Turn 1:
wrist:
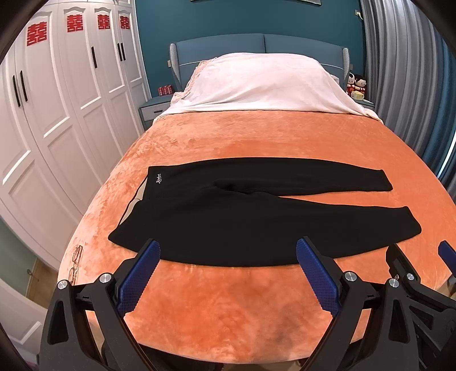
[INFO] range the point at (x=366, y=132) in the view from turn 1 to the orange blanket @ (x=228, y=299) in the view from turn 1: 45.5in
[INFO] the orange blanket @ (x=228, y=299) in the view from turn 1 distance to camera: 11.9in
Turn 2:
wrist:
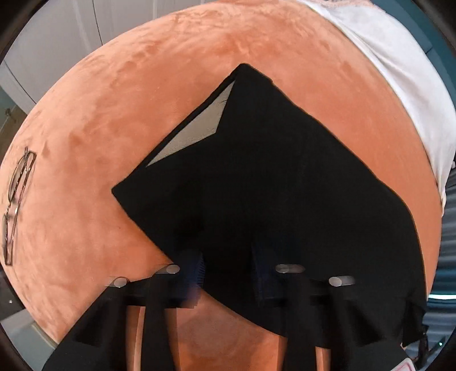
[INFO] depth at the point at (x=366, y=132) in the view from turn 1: 31.8in
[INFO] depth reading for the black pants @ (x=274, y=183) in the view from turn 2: 6.1in
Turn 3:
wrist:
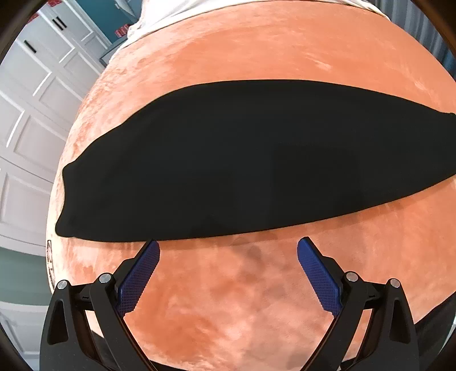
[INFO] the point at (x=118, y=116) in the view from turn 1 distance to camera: 53.8in
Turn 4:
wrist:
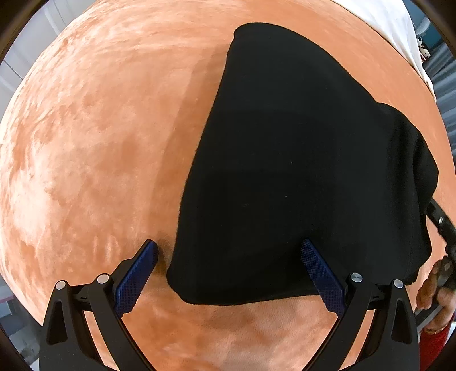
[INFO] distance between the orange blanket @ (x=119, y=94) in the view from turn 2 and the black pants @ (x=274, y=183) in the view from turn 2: 7.1in
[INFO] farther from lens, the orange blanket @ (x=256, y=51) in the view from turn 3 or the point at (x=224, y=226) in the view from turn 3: the orange blanket @ (x=256, y=51) in the view from turn 3
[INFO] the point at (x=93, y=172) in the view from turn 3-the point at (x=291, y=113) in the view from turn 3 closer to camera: the point at (x=291, y=113) in the view from turn 3
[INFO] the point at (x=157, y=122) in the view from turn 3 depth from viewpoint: 9.0in
